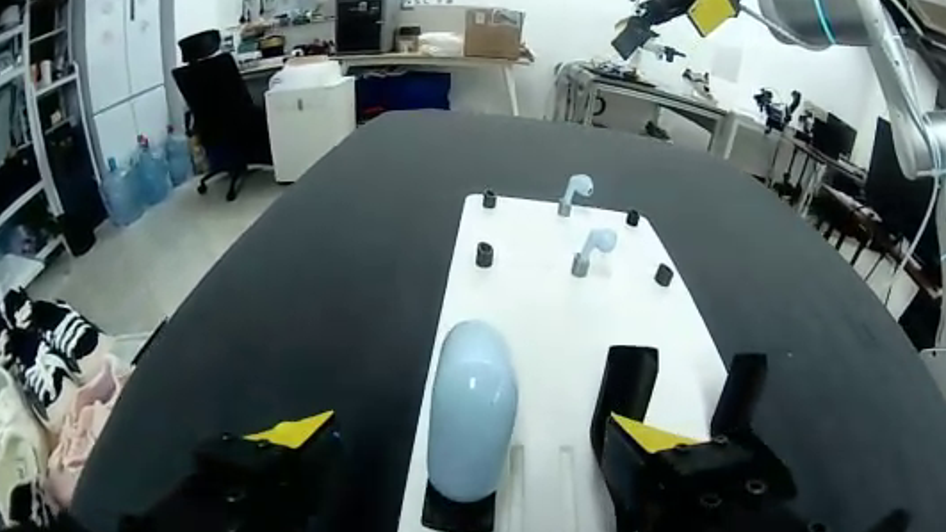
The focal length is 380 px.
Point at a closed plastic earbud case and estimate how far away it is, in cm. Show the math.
Location: (473, 406)
Edges: (431, 404), (513, 419)
Size in the image = sqrt((513 - 431)**2 + (419 - 404)**2) = 83 px
Actual size ~ 2.2 cm
Distance = focal length * actual size / size in the image = 380 * 2.2 / 83 = 10.1 cm
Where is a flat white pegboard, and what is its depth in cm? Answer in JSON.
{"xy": [544, 296], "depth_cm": 21.2}
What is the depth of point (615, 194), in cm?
36.3
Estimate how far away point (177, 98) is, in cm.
209.6
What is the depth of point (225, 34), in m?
2.250
